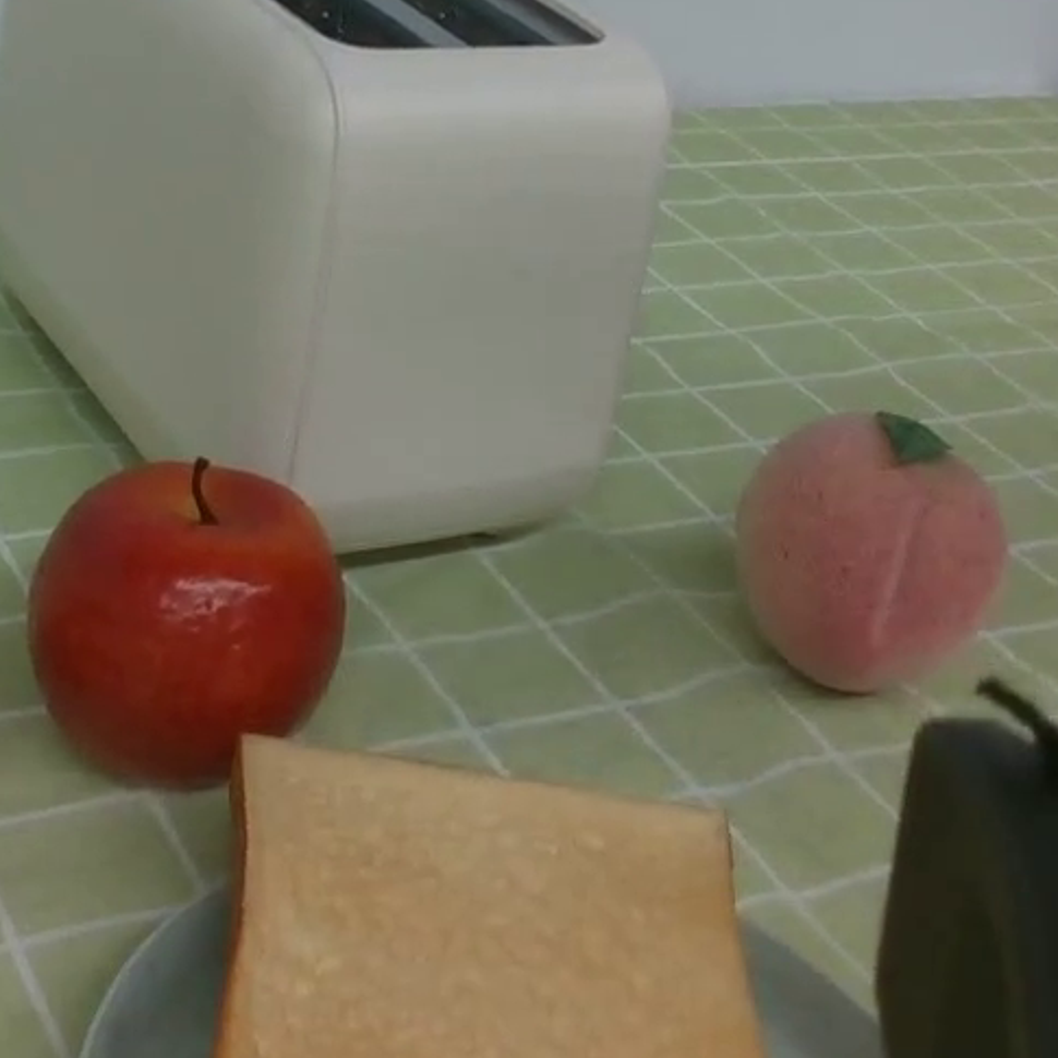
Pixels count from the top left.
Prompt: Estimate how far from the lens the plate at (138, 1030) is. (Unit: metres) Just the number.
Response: 0.401

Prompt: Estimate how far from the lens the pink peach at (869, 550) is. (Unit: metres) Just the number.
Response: 0.539

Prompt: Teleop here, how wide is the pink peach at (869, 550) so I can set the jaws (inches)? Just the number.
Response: 2.9

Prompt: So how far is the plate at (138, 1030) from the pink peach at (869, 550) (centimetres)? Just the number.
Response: 24.9

